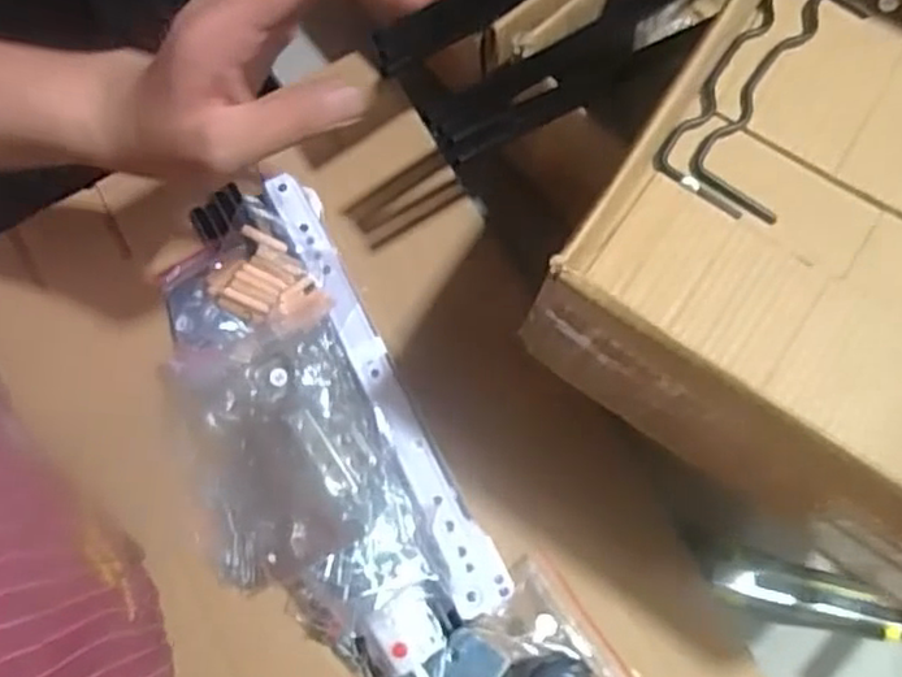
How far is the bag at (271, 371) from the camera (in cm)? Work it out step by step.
Endpoints: (216, 200), (311, 566)
True size ≈ 23.0 cm
Apparent size = √((311 - 216)² + (566 - 200)²) = 378 px
Focal length ≈ 830 px
Distance from the camera = focal length × true size / apparent size = 830 × 23.0 / 378 = 50.5 cm
